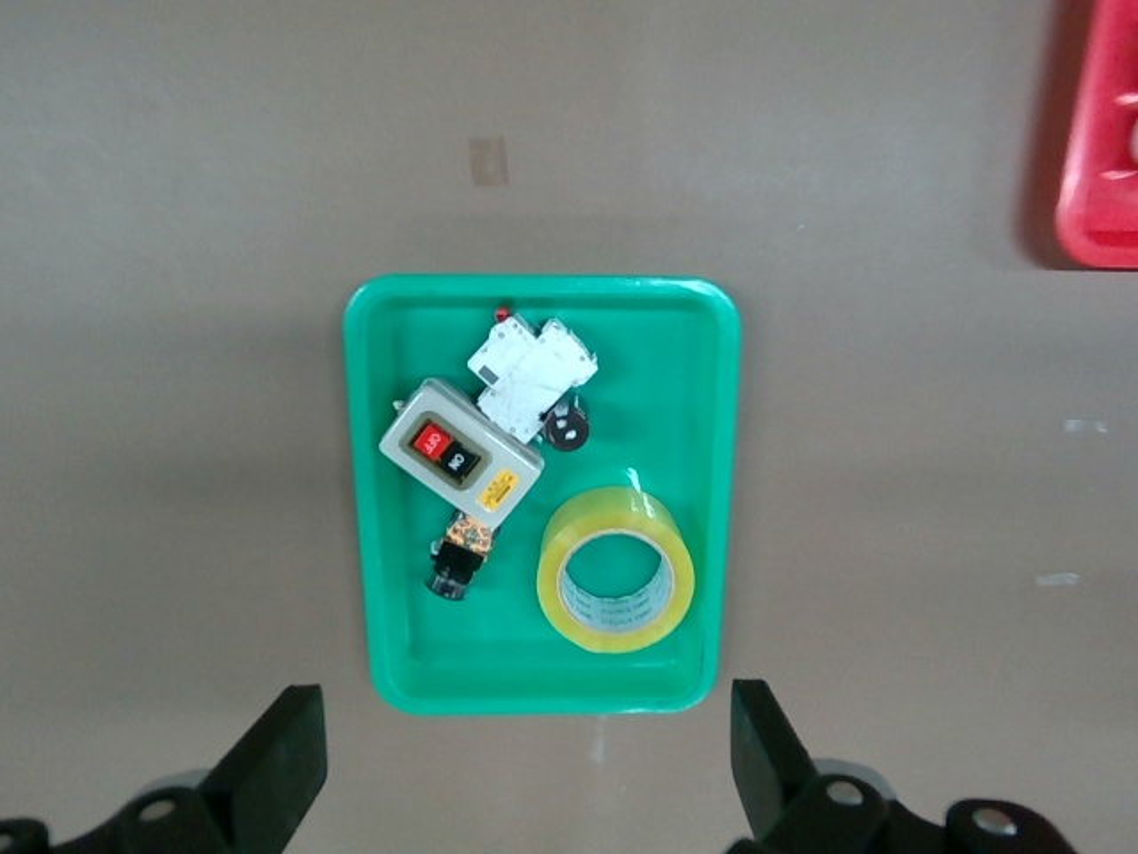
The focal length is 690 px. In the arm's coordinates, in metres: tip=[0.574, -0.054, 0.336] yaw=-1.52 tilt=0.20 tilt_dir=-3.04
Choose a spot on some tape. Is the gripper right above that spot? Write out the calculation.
Tape: at (601, 623)
Going straight down, the gripper lands at: (553, 398)
Offset right in the picture ≈ 0.031 m
Offset up in the picture ≈ -0.168 m
Picture right, in the arm's axes = (cos(yaw), sin(yaw)) = (cos(-1.52), sin(-1.52)) = (0.051, -0.999)
Picture up, in the arm's axes = (-sin(yaw), cos(yaw)) = (0.999, 0.051)
Move = offset right × picture right + offset up × picture up = 0.031 × (0.051, -0.999) + (-0.168) × (0.999, 0.051) = (-0.166, -0.040) m
New position = tip + move = (0.574, -0.054) + (-0.166, -0.040) = (0.408, -0.094) m
Distance to move = √((-0.166)² + (-0.040)²) = 0.171 m
Lined up (within 0.02 m)? 0.171 ≥ 0.02, so no
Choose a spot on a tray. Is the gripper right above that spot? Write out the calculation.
Tray: at (484, 653)
Going straight down, the gripper lands at: (553, 398)
Offset right in the picture ≈ -0.062 m
Offset up in the picture ≈ -0.215 m
Picture right, in the arm's axes = (cos(yaw), sin(yaw)) = (cos(-1.52), sin(-1.52)) = (0.051, -0.999)
Picture up, in the arm's axes = (-sin(yaw), cos(yaw)) = (0.999, 0.051)
Move = offset right × picture right + offset up × picture up = -0.062 × (0.051, -0.999) + (-0.215) × (0.999, 0.051) = (-0.218, 0.051) m
New position = tip + move = (0.574, -0.054) + (-0.218, 0.051) = (0.356, -0.003) m
Distance to move = √((-0.218)² + 0.051²) = 0.224 m
Lined up (within 0.02 m)? 0.224 ≥ 0.02, so no
